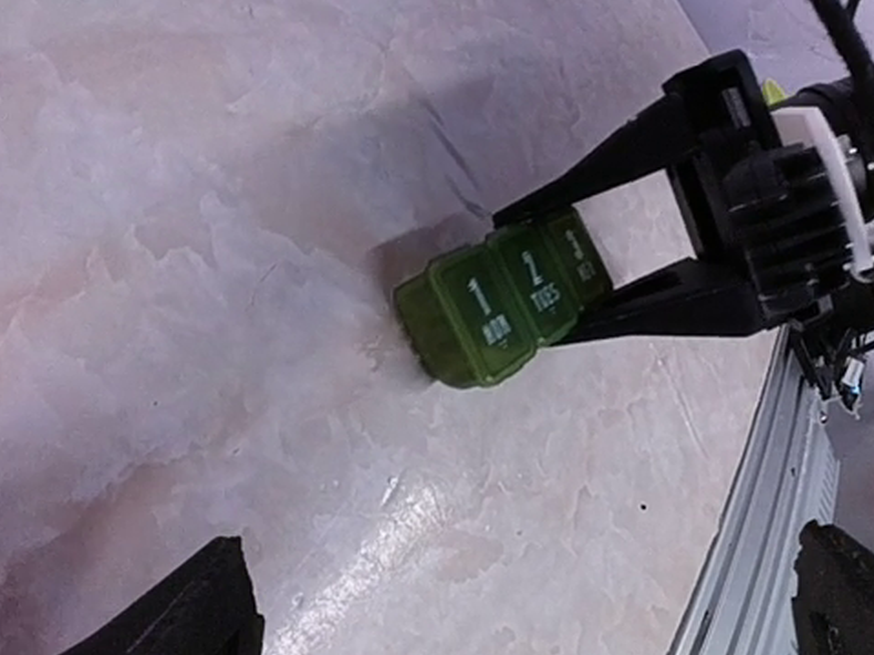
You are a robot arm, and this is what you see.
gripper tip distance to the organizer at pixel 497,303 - 11.0 cm
